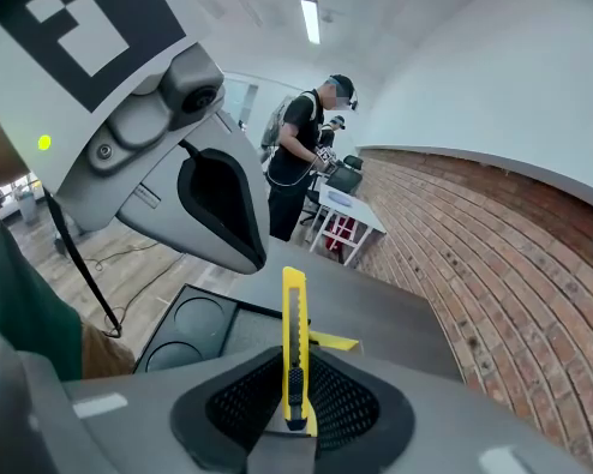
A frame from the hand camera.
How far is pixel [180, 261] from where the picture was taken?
Estimated at 1.280 meters.

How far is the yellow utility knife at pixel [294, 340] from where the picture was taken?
Estimated at 0.112 meters.

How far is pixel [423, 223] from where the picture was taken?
Estimated at 0.952 meters.

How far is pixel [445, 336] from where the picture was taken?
Estimated at 0.516 meters.

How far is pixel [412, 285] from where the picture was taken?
Estimated at 0.841 meters.

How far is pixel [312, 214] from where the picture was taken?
Estimated at 2.699 meters.

